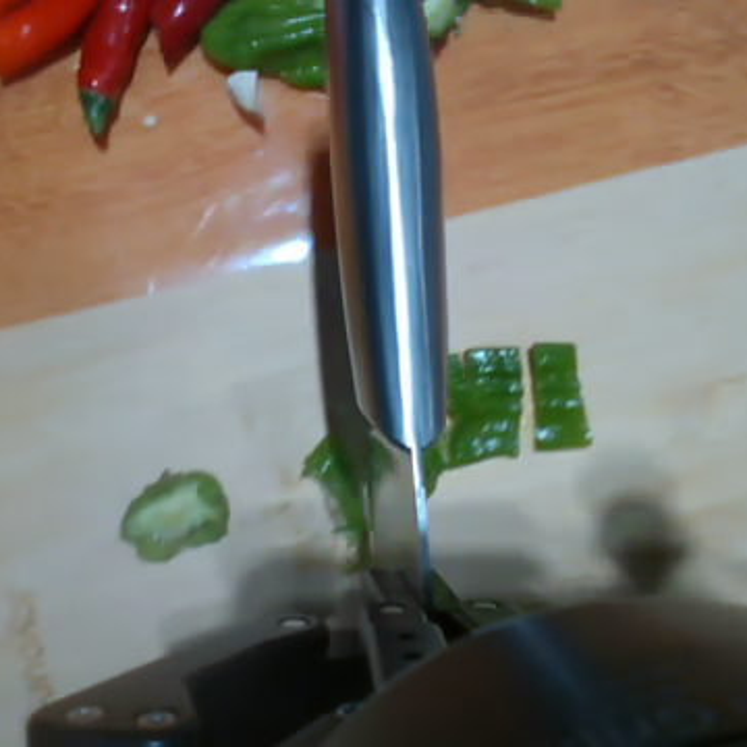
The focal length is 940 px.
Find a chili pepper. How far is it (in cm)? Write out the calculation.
Location: (108, 79)
Edge pixels: (81, 53), (131, 72)
Span in the image = √((131 − 81)² + (72 − 53)²) = 53 px
Actual span ≈ 1.8 cm
Depth = focal length × actual span / span in the image = 940 × 1.8 / 53 = 31.9 cm
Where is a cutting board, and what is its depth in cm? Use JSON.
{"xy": [702, 266], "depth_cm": 31.1}
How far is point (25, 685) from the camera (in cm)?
30.9
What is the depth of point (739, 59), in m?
0.329
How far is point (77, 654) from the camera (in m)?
0.309
